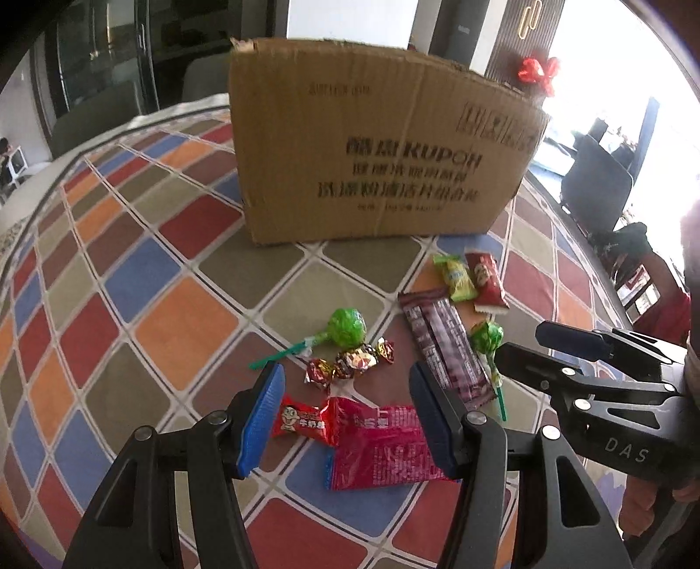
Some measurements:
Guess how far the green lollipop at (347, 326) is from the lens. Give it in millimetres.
about 159 mm
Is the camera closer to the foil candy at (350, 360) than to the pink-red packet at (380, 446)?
no
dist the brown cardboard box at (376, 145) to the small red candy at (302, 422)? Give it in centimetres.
about 16.7 cm
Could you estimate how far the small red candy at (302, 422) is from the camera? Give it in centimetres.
about 13.3 cm
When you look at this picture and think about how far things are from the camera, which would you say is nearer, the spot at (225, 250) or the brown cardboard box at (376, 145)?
the brown cardboard box at (376, 145)
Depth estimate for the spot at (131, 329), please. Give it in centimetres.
about 15.8 cm
